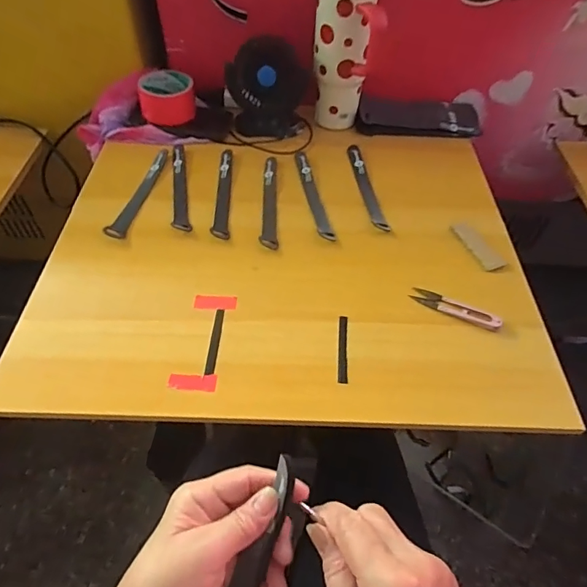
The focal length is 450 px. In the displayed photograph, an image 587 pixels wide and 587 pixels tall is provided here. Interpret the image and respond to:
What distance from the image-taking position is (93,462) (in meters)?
0.958

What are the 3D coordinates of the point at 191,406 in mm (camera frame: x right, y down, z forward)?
(-101, 112, 450)

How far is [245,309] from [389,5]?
0.528 meters

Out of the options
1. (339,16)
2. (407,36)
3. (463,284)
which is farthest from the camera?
(407,36)

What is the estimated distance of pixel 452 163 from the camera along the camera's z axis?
2.358 ft

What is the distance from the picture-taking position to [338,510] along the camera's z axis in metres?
0.281

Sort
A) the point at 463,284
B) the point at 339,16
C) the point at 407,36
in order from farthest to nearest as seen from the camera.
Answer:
the point at 407,36
the point at 339,16
the point at 463,284

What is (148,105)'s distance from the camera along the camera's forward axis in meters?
0.739

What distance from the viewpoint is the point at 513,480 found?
35.12 inches

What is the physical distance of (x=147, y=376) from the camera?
0.468 m

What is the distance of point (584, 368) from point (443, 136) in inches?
23.46

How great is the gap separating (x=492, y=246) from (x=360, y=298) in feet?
0.640

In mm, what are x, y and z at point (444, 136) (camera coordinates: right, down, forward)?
(257, -266, 776)

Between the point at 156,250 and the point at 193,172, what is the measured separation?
0.168 meters

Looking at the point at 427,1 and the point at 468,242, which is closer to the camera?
the point at 468,242

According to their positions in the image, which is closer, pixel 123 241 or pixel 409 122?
pixel 123 241

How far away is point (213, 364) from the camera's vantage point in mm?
480

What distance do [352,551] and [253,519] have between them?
6.4 cm

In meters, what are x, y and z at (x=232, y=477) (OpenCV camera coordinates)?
(-0.041, 0.124, 0.306)

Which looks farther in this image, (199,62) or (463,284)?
(199,62)

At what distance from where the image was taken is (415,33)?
72.7 cm

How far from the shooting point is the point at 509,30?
2.362ft
